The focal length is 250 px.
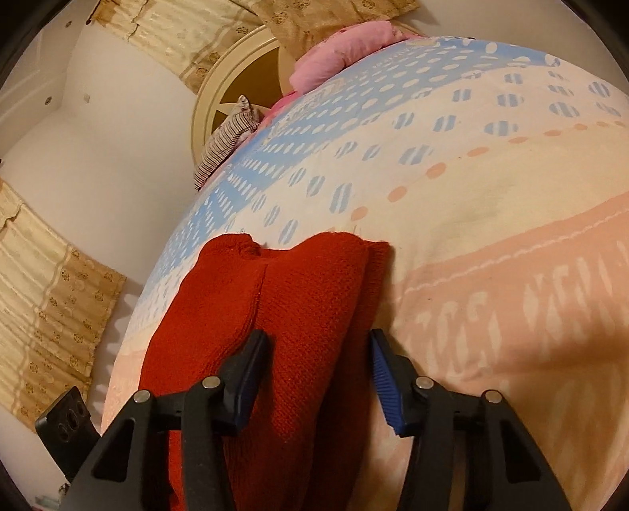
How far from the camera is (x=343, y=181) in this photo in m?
0.214

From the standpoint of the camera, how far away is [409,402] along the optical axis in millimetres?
63

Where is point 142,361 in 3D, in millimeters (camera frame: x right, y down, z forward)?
(-355, 208, 379)

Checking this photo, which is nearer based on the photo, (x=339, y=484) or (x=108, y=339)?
(x=339, y=484)

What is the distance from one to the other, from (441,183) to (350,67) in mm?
868

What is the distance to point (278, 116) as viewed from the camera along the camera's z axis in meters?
0.925

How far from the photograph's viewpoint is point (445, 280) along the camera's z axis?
0.327ft

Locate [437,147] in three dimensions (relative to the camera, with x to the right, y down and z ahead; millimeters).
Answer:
(91, -82, 155)

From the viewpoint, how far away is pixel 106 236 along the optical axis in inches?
58.00

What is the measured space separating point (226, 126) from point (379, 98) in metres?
1.321

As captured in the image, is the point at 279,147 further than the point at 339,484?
Yes

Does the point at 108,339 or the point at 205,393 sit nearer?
the point at 205,393

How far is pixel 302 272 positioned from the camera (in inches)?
4.79

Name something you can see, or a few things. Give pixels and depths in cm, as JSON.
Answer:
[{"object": "red knit garment", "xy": [297, 316], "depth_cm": 10.5}, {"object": "bed", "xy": [492, 236], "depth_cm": 9.3}]

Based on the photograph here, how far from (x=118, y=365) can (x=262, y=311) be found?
0.912 m

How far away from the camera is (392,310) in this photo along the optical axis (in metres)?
0.111

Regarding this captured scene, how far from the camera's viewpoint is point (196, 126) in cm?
148.0

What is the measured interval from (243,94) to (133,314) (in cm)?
140.8
